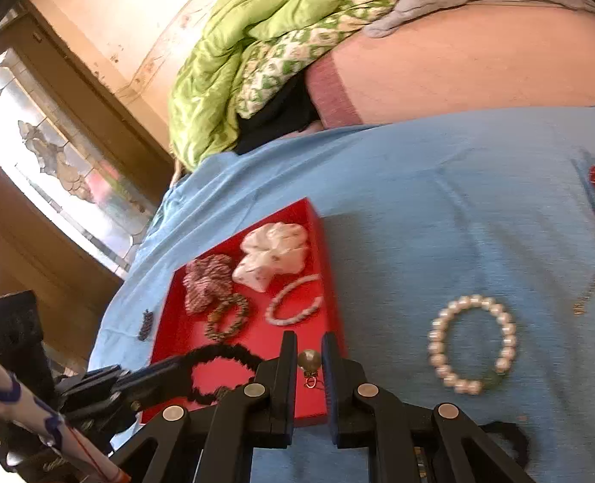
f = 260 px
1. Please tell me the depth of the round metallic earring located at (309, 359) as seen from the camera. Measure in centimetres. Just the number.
11.2
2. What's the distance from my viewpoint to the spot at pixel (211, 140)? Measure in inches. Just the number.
25.2
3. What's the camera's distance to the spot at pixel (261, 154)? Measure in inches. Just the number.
20.9
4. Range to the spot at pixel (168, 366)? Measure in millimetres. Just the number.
129
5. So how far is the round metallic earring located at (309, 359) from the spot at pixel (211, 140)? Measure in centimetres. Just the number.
66.4
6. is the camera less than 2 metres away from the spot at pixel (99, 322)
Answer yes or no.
yes
